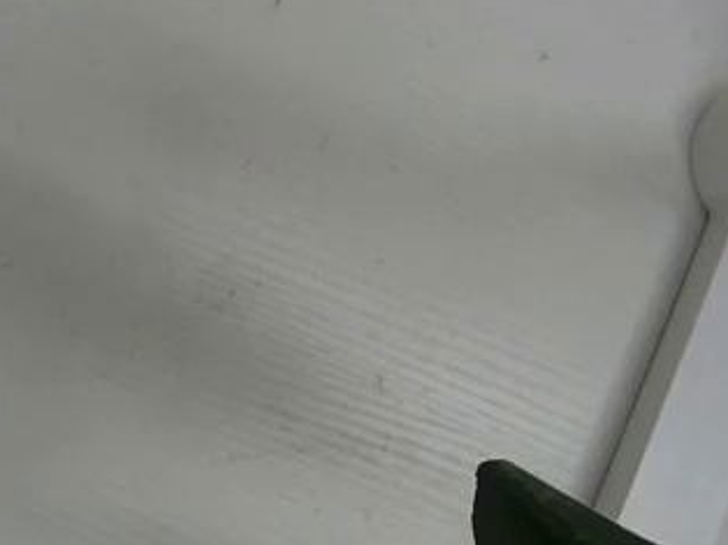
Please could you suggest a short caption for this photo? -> White object beside a speckled pale surface
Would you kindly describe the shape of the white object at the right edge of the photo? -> The visible part has a long straight edge with a rounded bulge near its upper end.
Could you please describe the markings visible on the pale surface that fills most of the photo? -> Faint parallel lines and small dark specks
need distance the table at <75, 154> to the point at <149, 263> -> 1.5 inches.
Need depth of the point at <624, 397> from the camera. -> 11.4 inches.
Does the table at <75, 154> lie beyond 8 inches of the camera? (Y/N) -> Y.
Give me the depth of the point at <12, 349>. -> 9.6 inches.
